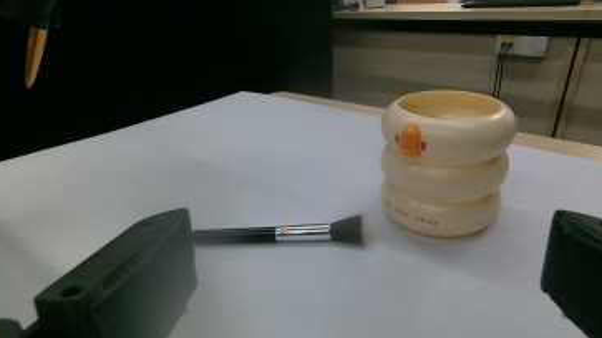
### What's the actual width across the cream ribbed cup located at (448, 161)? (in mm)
95

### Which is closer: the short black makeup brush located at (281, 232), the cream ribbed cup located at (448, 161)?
cream ribbed cup

